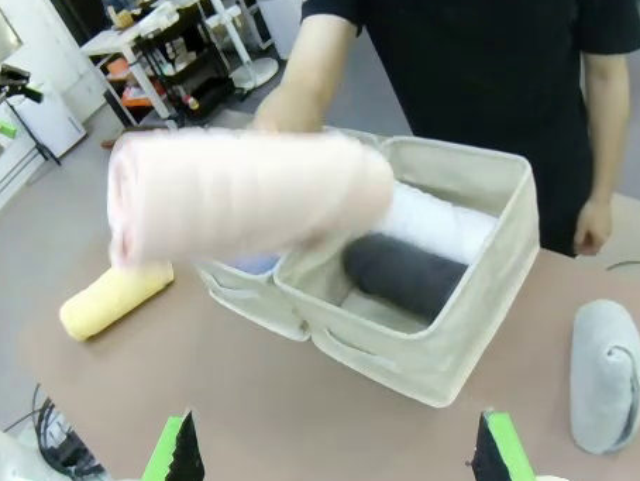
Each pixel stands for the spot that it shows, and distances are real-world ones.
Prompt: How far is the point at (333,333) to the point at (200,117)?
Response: About 279.3cm

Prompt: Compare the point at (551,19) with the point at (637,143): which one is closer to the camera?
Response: The point at (551,19)

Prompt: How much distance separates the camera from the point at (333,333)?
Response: About 58.6cm

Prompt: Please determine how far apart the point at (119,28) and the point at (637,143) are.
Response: About 304.5cm

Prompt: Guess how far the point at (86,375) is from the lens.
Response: About 80.1cm

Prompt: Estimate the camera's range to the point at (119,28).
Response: About 300.6cm

